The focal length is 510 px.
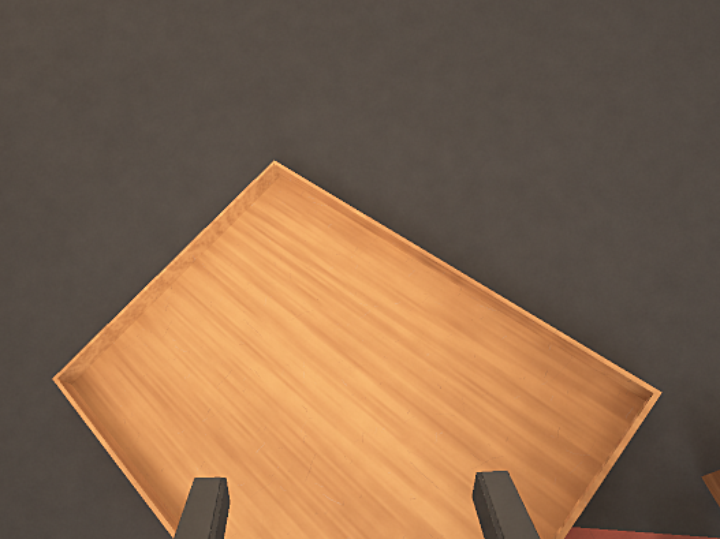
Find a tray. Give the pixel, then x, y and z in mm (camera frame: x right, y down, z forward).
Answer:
(346,404), at (-8, 77, 293)

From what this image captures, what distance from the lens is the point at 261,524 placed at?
26.9 centimetres

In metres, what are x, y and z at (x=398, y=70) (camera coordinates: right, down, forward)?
(0.031, -0.163, 0.424)

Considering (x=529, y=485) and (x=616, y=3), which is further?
(x=616, y=3)

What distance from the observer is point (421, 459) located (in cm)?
27.1

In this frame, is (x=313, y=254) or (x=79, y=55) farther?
(x=79, y=55)

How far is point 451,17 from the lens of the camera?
0.44 m

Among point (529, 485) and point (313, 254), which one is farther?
point (313, 254)

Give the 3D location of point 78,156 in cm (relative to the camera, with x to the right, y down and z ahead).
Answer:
(-25.5, -10.2, 45.1)

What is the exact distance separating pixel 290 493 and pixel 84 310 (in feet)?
0.69

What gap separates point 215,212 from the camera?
0.39 metres

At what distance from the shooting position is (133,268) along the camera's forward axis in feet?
1.23

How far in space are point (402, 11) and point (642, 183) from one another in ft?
0.84

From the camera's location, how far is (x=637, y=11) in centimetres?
40.4

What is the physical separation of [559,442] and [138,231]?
0.32 meters

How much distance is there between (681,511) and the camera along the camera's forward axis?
0.24 metres

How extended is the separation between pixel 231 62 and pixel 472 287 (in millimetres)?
323

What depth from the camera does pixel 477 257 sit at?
12.87 inches
